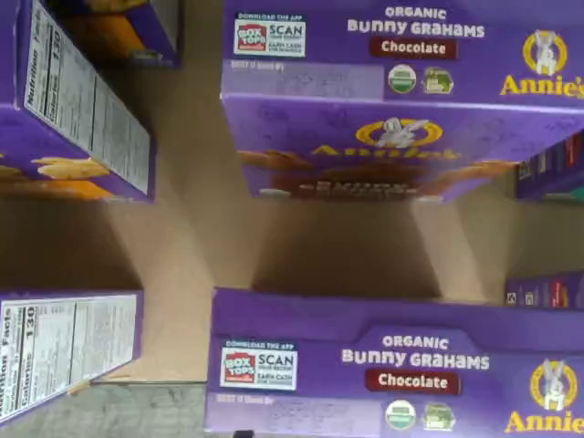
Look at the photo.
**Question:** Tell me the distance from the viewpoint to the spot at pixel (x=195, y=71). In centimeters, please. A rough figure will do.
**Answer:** 40 cm.

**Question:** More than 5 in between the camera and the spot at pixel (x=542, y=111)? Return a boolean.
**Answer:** True

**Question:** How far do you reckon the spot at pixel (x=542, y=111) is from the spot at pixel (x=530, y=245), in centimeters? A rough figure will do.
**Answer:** 22 cm.

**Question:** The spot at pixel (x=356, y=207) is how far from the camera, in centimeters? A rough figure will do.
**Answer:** 39 cm.

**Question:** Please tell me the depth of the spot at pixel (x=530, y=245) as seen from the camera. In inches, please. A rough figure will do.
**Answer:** 15 in.

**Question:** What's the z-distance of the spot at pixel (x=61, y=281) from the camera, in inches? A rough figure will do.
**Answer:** 15 in.

